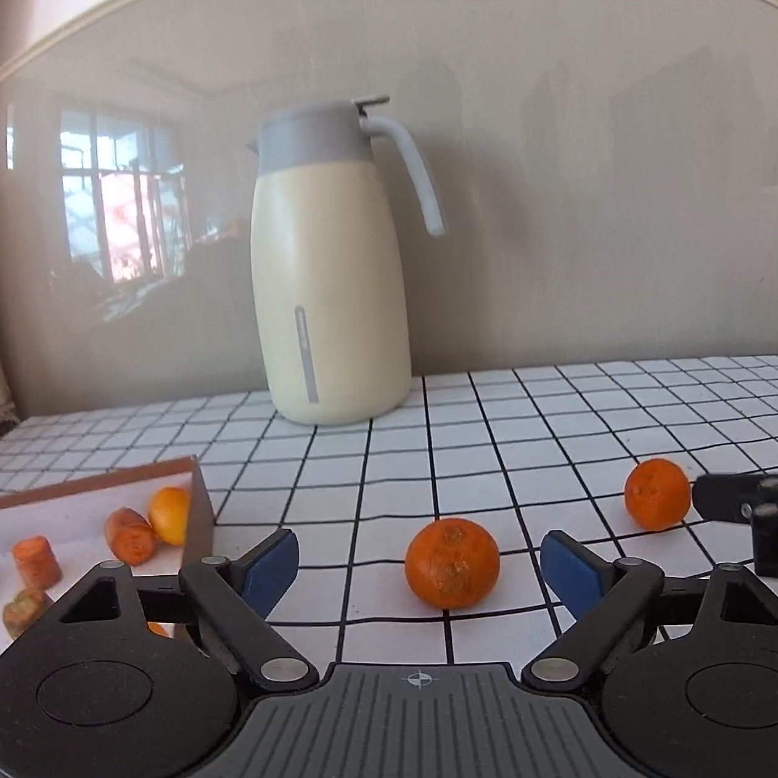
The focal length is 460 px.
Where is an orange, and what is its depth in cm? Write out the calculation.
Pixel: (452, 558)
Edge pixels: (405, 563), (500, 563)
Size in the image = 500 - 405 = 95 px
Physical size: about 4.2 cm
Distance from the camera = focal length * physical size / size in the image = 460 * 4.2 / 95 = 20.3 cm
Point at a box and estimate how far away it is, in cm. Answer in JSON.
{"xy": [69, 513], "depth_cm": 23.2}
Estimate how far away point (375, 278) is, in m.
0.357
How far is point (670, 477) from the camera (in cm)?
21.8
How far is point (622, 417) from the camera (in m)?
0.360
